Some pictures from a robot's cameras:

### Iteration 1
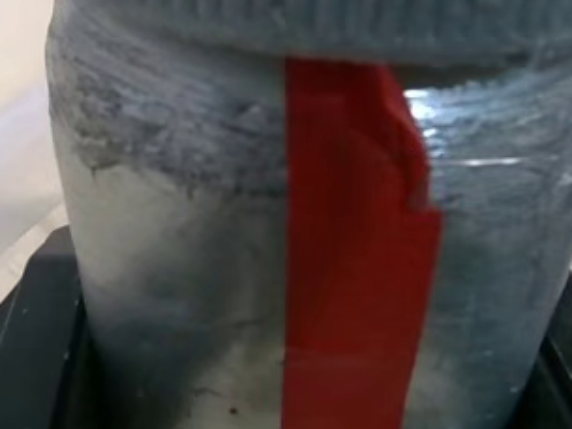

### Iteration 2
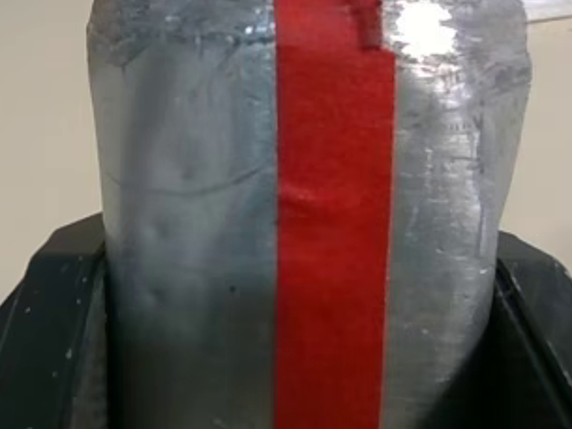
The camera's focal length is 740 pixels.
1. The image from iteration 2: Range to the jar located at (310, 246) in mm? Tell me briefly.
Approximately 63 millimetres.
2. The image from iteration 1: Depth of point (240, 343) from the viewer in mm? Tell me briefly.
58 millimetres.
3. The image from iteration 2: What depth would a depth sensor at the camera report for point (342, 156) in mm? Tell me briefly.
63 millimetres, roughly.
